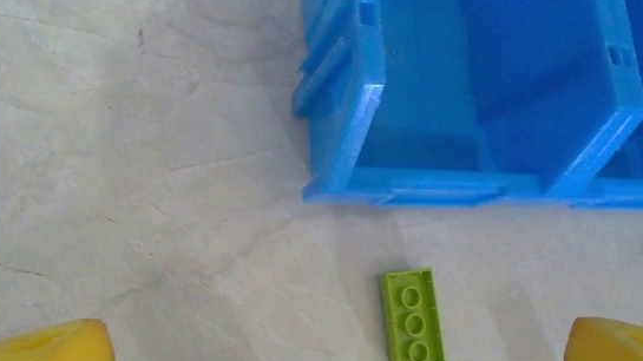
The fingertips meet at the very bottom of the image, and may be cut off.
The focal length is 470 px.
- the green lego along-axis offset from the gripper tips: 14 centimeters
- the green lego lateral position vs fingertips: right by 5 centimeters
